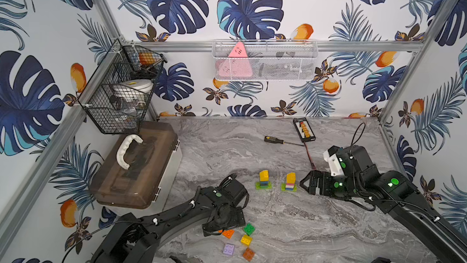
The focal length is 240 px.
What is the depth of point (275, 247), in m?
0.840
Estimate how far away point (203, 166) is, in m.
1.054
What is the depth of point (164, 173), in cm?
87.4
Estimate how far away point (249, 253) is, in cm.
81.1
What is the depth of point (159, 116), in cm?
126.5
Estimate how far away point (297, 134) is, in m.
1.167
